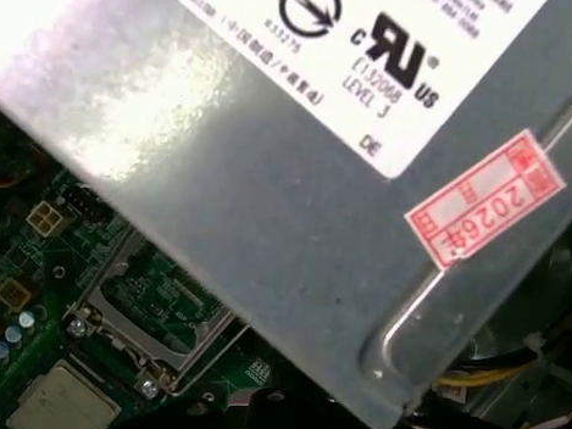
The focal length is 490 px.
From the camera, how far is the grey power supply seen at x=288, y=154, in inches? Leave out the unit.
1.8
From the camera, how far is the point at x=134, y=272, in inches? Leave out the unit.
7.3
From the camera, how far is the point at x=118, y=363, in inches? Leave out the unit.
7.2
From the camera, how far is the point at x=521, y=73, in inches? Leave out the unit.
1.9
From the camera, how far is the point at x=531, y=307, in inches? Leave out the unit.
8.2
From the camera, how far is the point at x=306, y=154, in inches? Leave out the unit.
1.8
